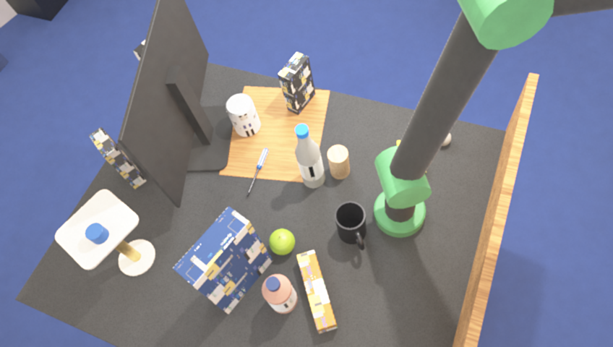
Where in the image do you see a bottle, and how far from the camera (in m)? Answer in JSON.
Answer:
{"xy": [280, 293], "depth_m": 1.010}

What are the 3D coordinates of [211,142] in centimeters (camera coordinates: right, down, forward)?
(-27.0, -8.7, 134.9)

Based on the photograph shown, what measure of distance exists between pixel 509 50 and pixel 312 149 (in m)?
1.630

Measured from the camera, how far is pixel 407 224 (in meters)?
1.128

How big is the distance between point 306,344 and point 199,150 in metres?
0.607

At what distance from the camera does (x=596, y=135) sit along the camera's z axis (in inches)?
79.72

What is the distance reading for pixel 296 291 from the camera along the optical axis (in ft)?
3.682

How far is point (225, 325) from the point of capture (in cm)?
110.6

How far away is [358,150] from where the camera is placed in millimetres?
1285

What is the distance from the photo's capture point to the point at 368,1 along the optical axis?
8.510ft

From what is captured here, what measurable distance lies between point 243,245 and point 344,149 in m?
0.366

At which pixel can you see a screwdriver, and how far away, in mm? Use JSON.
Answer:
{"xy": [259, 167], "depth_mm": 1284}

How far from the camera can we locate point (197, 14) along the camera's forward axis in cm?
272.8

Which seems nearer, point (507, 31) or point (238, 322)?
point (507, 31)

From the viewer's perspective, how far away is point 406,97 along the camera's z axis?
7.383 ft

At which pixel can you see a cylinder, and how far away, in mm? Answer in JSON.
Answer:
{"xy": [338, 162], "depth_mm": 1174}

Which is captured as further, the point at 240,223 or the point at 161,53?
the point at 161,53

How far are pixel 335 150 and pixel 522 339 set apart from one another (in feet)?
3.494

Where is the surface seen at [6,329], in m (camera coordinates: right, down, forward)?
(-1.235, 0.642, 1.962)

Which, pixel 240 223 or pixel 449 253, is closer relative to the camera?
pixel 240 223
